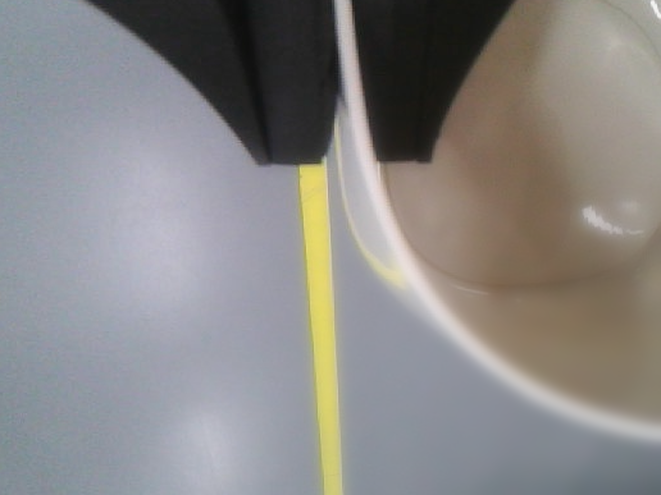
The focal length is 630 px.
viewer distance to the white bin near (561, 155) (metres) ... 0.21
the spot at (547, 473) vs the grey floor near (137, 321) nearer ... grey floor near (137, 321)
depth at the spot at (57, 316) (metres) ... 1.34
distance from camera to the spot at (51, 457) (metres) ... 1.57
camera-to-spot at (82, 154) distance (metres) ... 1.15
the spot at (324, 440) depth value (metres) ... 1.66
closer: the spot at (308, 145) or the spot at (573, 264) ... spot at (308, 145)
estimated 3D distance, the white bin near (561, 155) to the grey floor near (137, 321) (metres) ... 1.27
